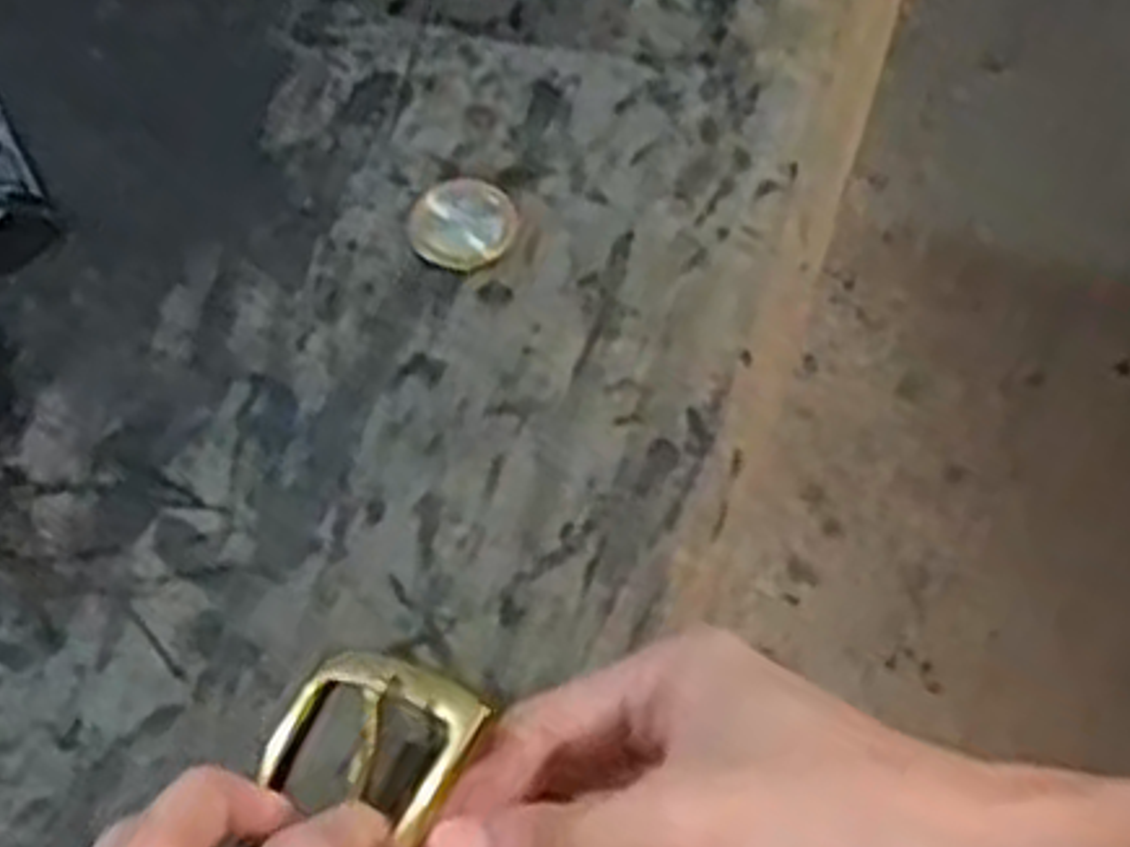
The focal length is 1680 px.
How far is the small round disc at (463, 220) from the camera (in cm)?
46.5
